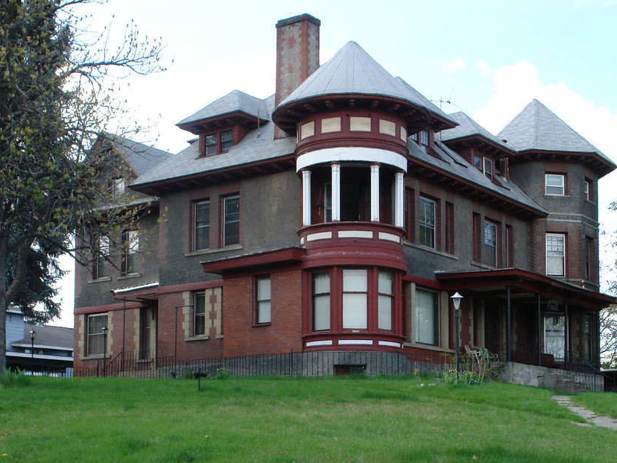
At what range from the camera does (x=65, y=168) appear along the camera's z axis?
75.5 ft

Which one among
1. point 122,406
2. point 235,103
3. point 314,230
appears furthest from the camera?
point 235,103

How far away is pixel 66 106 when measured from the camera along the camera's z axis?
913 inches

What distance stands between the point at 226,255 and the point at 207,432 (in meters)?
19.2

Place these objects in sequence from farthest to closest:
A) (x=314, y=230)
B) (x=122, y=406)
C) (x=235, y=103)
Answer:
(x=235, y=103), (x=314, y=230), (x=122, y=406)

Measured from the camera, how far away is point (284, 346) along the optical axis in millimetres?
30766

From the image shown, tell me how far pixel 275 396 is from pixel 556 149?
24.3 m

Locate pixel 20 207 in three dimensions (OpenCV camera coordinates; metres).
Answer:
(-6.85, -0.57, 22.99)

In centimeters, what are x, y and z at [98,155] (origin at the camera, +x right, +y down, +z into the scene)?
(-515, -187, 2366)

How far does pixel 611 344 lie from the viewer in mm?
47177

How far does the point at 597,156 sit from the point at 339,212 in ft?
53.5

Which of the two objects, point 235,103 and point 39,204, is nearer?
point 39,204

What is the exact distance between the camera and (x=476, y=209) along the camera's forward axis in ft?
122

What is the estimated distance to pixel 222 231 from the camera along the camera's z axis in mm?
34590

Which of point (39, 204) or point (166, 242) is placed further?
point (166, 242)

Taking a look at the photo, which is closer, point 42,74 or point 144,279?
point 42,74

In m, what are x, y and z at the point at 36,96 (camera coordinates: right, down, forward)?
(-6.59, -3.27, 23.41)

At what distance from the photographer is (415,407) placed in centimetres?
2005

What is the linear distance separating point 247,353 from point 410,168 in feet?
27.6

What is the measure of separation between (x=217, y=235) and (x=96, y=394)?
14.0 m

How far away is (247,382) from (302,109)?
9.83 metres

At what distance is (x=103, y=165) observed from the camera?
2336cm

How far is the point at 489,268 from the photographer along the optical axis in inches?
1488
